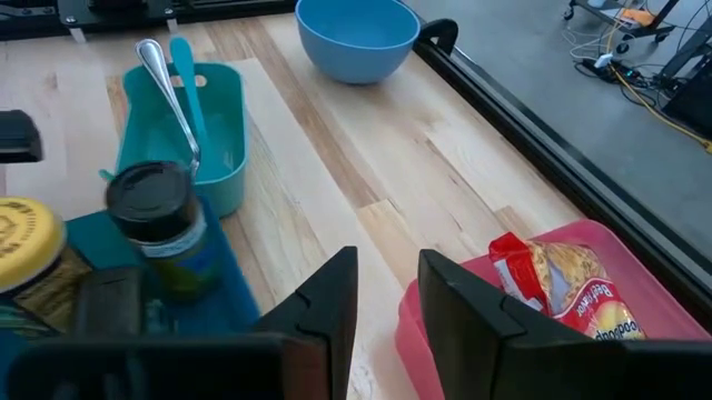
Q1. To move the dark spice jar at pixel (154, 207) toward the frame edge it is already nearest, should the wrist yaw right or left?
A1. Right

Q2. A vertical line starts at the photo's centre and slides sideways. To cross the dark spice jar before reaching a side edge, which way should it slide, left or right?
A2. Left

